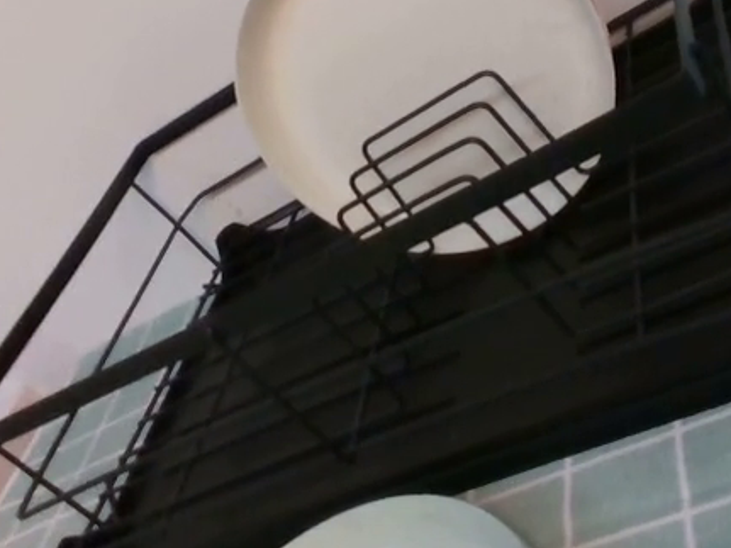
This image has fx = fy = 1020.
Along the camera's viewing axis, the surface at <396, 319> is 21.0in out.
The rack located at <684, 260> sits 16.3in from the camera.
Measured from the camera, the surface at <718, 195> sits behind the surface at <638, 482> by 2.4in.
